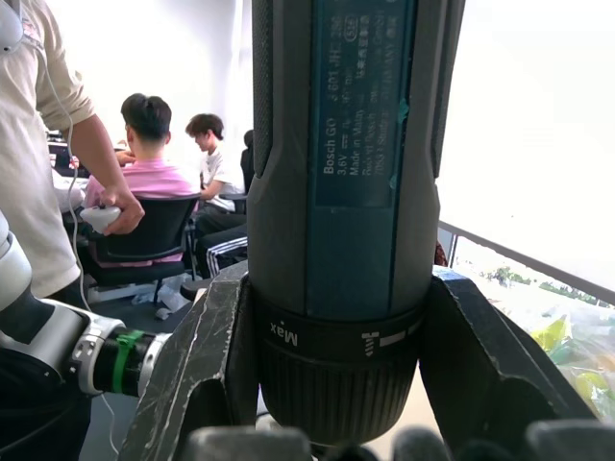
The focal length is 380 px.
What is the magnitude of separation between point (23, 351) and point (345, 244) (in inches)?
13.39

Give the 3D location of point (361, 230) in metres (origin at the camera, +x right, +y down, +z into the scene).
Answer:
(0.010, 0.001, 0.064)

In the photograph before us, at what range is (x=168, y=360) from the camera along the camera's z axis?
61 millimetres

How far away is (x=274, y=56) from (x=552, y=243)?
1.108 meters

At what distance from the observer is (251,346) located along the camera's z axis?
0.077m

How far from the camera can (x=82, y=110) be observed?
2.701ft

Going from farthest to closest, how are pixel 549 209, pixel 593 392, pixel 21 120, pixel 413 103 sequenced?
pixel 549 209
pixel 21 120
pixel 593 392
pixel 413 103

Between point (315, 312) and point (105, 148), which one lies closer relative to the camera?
point (315, 312)

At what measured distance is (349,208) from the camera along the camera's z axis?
0.207ft

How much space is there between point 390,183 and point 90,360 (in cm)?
35.2

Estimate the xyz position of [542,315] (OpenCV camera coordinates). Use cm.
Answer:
(37.4, 13.9, 58.6)

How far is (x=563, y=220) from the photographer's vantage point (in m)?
0.936

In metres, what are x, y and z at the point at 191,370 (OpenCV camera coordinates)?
(-0.018, 0.022, 0.059)

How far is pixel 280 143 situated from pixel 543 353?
0.056 m

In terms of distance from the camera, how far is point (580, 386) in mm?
467

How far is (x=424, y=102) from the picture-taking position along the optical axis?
6.1 centimetres

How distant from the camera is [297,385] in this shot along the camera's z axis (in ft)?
0.256

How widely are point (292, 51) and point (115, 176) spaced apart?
3.009 feet

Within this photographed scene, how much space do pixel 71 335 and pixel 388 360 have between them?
1.114ft

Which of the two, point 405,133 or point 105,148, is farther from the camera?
point 105,148

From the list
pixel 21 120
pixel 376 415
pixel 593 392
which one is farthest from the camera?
pixel 21 120

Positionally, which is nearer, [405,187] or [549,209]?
[405,187]

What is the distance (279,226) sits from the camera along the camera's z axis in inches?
2.65
